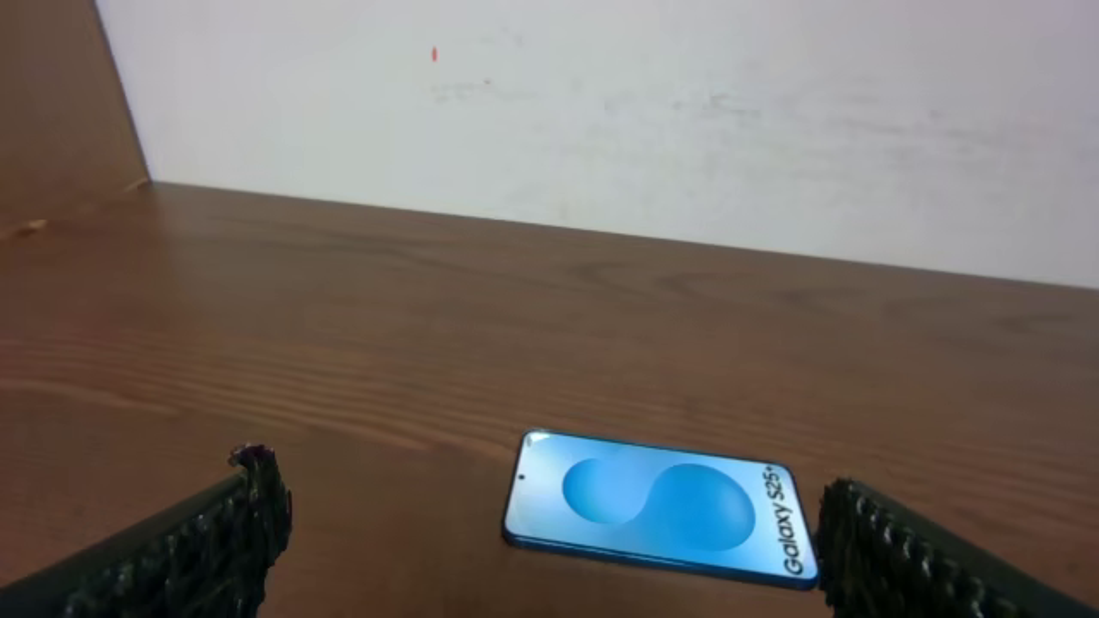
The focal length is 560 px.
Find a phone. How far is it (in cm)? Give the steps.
Pixel: (612, 500)
Endpoints: (512, 486), (807, 528)
Span in pixels = sqrt((807 - 512)**2 + (528 - 486)**2) = 298 px
True span ~ 15.6 cm
Depth = focal length * true span / span in pixels = 560 * 15.6 / 298 = 29.3 cm
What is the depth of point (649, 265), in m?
0.551
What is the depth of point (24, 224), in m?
0.516
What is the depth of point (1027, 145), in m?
0.520
